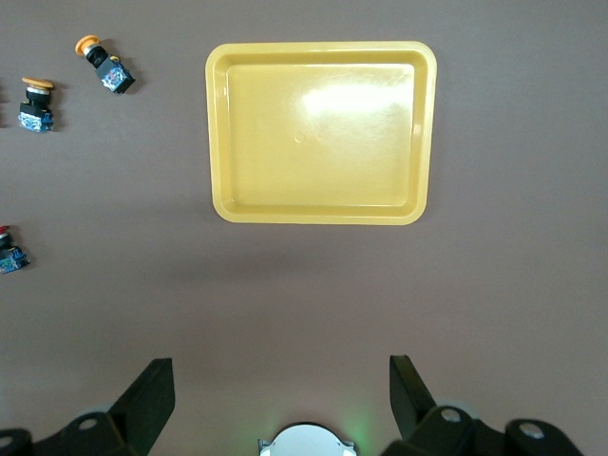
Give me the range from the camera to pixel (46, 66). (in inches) about 22.8 in
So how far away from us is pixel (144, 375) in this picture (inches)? about 5.2 in
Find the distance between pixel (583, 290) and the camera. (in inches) about 23.6 in
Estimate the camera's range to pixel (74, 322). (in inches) about 27.0 in
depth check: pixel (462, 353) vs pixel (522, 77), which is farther pixel (462, 353)
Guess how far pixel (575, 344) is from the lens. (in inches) about 24.6 in
